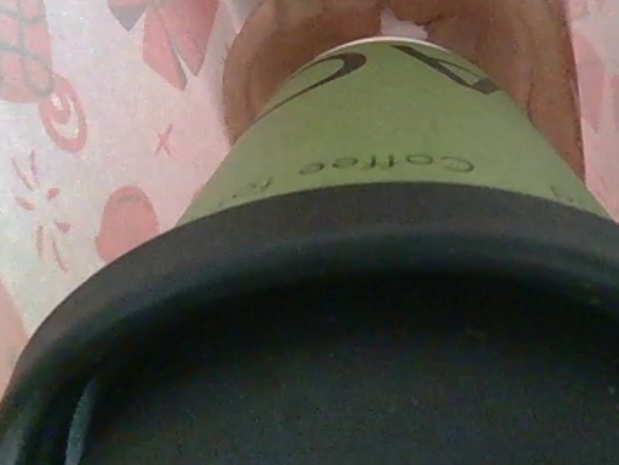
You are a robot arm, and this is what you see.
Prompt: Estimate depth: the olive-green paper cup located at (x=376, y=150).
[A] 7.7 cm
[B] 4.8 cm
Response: A

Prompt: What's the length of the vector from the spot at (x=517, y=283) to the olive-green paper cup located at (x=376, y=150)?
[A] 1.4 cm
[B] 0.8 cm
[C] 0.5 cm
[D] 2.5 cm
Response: D

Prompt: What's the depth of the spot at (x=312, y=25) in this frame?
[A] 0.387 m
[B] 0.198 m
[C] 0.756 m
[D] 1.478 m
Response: B

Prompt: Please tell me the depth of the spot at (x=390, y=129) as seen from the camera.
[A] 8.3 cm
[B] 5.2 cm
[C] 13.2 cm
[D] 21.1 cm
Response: A

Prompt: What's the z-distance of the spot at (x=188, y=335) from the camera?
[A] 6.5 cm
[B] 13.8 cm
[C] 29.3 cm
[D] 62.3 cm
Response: A

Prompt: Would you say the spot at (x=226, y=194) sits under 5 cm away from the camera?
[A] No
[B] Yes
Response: A

